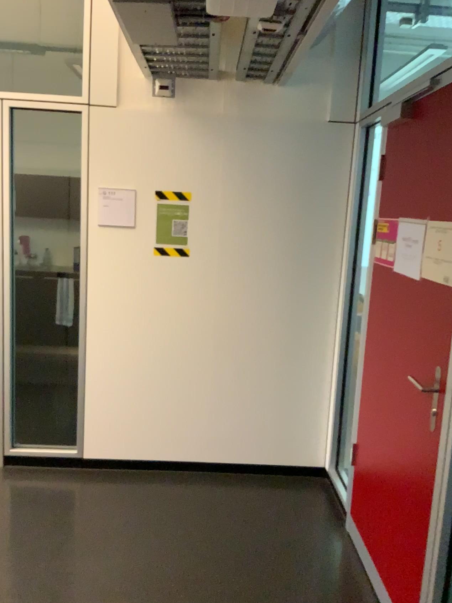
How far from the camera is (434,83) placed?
208cm

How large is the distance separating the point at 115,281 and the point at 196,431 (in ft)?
3.40

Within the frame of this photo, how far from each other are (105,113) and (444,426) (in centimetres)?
241

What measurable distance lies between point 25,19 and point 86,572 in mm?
3511

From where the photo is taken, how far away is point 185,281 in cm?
336

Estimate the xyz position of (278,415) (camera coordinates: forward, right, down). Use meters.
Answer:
(3.51, 0.32, 0.70)

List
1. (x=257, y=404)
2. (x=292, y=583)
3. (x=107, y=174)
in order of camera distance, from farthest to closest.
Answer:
(x=257, y=404) → (x=107, y=174) → (x=292, y=583)

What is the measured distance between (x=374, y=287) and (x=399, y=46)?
1.46m

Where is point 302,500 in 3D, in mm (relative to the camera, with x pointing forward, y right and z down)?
(3254, 437, 1131)

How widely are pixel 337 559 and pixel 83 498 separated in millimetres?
1384

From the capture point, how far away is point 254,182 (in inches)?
129

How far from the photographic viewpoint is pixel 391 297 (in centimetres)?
252

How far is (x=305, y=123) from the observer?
10.7ft

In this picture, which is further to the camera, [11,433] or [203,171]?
[11,433]

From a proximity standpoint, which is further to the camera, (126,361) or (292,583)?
(126,361)

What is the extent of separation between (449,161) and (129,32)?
127 centimetres

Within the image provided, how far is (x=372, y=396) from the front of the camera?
272 centimetres

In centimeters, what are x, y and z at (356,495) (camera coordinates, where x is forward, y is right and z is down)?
(289, 66, 98)

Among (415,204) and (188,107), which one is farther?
(188,107)

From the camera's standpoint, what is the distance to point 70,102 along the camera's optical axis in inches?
111

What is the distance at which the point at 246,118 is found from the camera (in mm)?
3232

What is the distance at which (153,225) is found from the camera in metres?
3.30

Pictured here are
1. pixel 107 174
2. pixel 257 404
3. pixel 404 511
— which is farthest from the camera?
pixel 257 404
